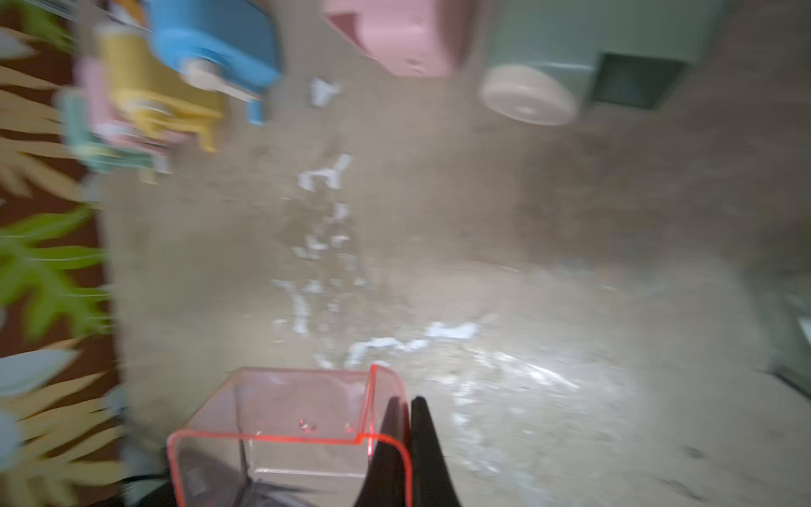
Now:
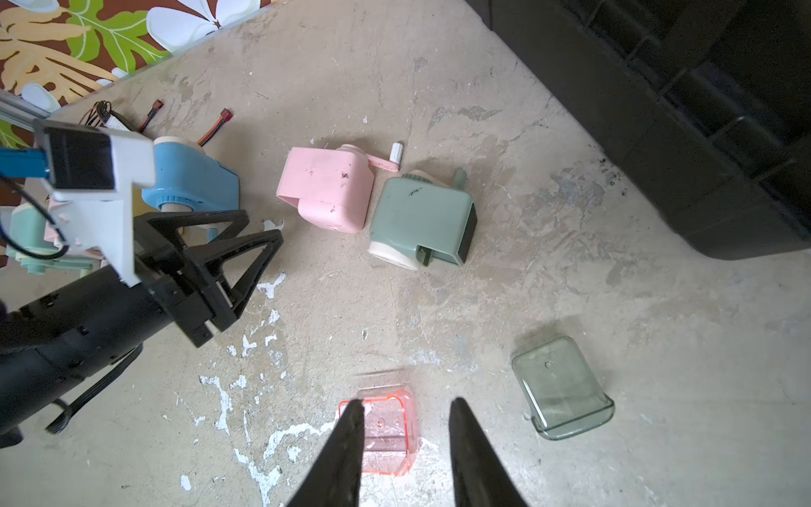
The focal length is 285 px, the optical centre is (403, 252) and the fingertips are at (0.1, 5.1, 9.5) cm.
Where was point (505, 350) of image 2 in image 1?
[734, 260]
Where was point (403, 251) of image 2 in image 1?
[561, 75]
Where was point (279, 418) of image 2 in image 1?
[359, 328]
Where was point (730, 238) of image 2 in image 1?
out of view
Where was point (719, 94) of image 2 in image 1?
out of view
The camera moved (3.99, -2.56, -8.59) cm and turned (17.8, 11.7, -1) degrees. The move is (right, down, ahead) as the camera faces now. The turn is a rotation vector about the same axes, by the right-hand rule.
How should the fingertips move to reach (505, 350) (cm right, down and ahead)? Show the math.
Match in image 1: (734, 260)
Lens distortion: small
Without the rotation = (734, 260) rotated by (-17.8, -11.7, 1) degrees = (634, 347)
Disparity in x = 634 - 505 = 129 px
Pixels from centre = 634 - 403 = 231 px
Depth = (focal length * move right - pixels from centre * move ahead) / disparity = (285 * 3.99 - 231 * (-8.59)) / 129 = (1137.15 - (-1984.29)) / 129 = 3121.44 / 129 = 24.2 cm
Right of the camera ~ 8.7 cm
Down from the camera ~ 7.7 cm
Offset = (right, down, depth) - fingertips = (8.7, 7.7, 24.2) - (0.1, 5.1, 9.5) = (8.6, 2.6, 14.7) cm
Would closing now pinch that exact spot? no
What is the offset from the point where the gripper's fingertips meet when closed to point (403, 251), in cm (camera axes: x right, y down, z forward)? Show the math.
Match in image 1: (561, 75)
Lens distortion: small
Without the rotation = (561, 75) rotated by (-17.8, -11.7, 1) degrees = (480, 191)
Disparity in x = 480 - 403 = 77 px
Pixels from centre = 480 - 403 = 77 px
Depth = (focal length * move right - pixels from centre * move ahead) / disparity = (285 * 3.99 - 77 * (-8.59)) / 77 = (1137.15 - (-661.43)) / 77 = 1798.58 / 77 = 23.4 cm
Right of the camera = (x - centre x) * depth / focal length = (403 - 403) * 23.4 / 285 = 0.0 cm
Down from the camera = (y - centre y) * depth / focal length = (251 - 252) * 23.4 / 285 = -0.1 cm
Offset = (right, down, depth) - fingertips = (0.0, -0.1, 23.4) - (0.1, 5.1, 9.5) = (-0.1, -5.2, 13.9) cm
Would closing now pinch that exact spot? no
